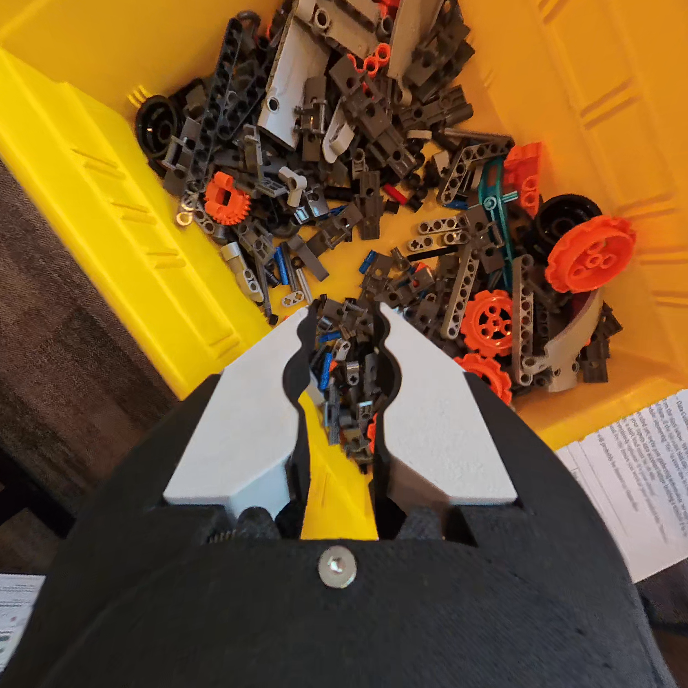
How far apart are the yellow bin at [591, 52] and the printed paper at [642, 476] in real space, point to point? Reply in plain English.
It's about 27 cm.
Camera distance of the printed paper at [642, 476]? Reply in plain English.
24 cm.
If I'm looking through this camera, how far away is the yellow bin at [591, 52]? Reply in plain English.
Depth: 13 cm.
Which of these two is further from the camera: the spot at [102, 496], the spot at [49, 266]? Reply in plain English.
My answer is the spot at [49, 266].
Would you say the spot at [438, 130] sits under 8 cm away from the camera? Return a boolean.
false
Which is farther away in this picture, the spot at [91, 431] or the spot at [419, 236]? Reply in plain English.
That would be the spot at [91, 431].
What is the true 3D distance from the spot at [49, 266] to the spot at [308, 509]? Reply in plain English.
115 cm
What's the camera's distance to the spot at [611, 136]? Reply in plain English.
About 14 cm from the camera.
